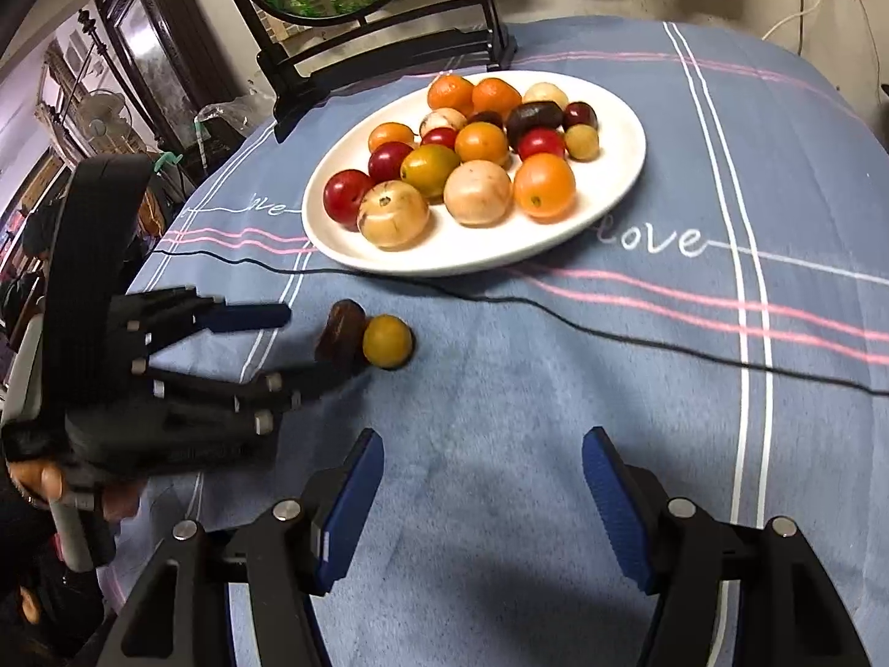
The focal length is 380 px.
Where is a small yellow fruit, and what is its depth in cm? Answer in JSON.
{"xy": [387, 340], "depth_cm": 18.9}
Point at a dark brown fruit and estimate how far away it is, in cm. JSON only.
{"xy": [342, 330], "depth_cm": 18.4}
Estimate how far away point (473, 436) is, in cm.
16.9
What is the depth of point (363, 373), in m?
0.203
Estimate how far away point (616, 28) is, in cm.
36.1
